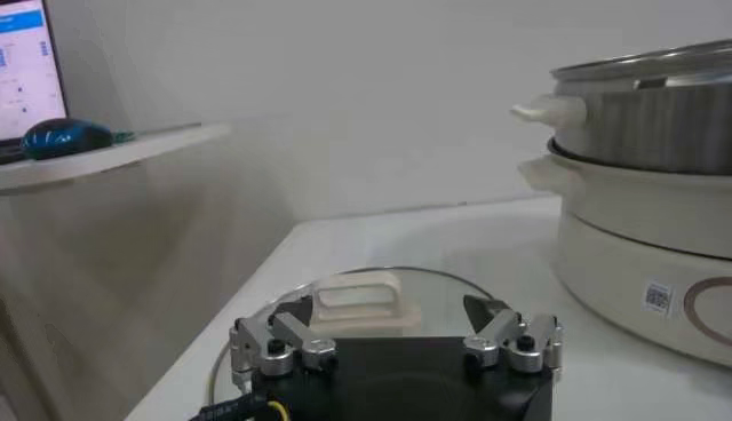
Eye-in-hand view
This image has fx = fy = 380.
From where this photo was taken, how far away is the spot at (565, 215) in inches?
14.3 inches.
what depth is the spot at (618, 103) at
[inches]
10.4 inches.
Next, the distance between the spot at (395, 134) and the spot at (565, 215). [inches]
14.5 inches.
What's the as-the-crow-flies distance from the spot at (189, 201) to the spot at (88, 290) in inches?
14.9 inches.
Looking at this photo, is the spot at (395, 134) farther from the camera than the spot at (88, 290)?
No.
